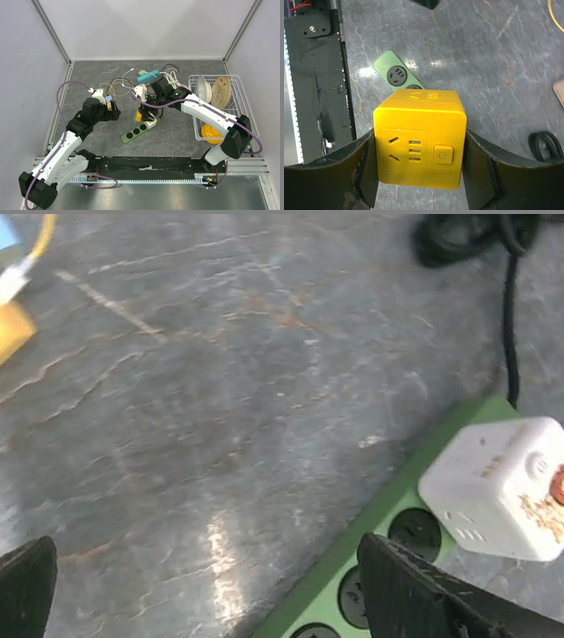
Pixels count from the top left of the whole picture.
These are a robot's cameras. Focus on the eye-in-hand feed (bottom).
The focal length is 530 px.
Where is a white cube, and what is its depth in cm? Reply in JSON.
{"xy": [509, 488], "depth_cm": 25.1}
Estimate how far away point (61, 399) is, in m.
0.281
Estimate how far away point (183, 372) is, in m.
0.301
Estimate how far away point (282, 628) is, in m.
0.287
